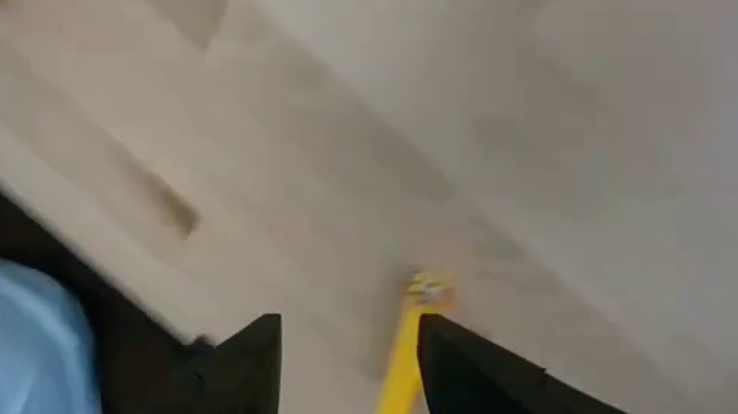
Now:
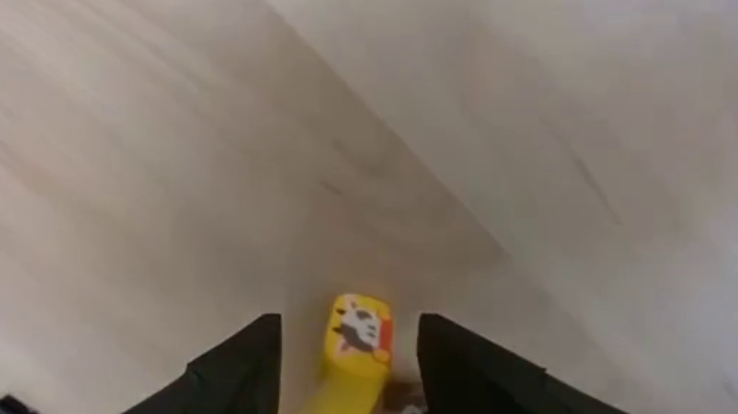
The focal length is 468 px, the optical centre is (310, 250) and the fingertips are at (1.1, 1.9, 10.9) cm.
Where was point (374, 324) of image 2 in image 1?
[440, 289]
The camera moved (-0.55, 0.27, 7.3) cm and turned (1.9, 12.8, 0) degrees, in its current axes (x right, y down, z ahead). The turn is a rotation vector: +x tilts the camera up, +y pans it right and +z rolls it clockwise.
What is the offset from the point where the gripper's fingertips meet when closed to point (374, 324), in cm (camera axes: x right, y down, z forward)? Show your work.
In image 1: (440, 289)
Lens distortion: small
Without the rotation = (440, 289) rotated by (-1.9, -12.8, 0) degrees = (332, 303)
Shift in x = 332 − 374 = -42 px
Pixels from centre = 332 − 310 = 22 px
Depth = (focal length × move right − pixels from centre × move ahead) ÷ shift = (468 × (-0.55) − 22 × 7.3) ÷ (-42) = (-257.4 − 160.6) ÷ (-42) = -418 ÷ (-42) = 10.0 cm
Right of the camera = (x − centre x) × depth ÷ focal length = (374 − 310) × 10.0 ÷ 468 = 1.4 cm
Down from the camera = (y − centre y) × depth ÷ focal length = (324 − 250) × 10.0 ÷ 468 = 1.6 cm
Offset = (right, down, depth) − fingertips = (1.4, 1.6, 10.0) − (1.1, 1.9, 10.9) = (0.3, -0.3, -0.9) cm
Between the fingers? yes
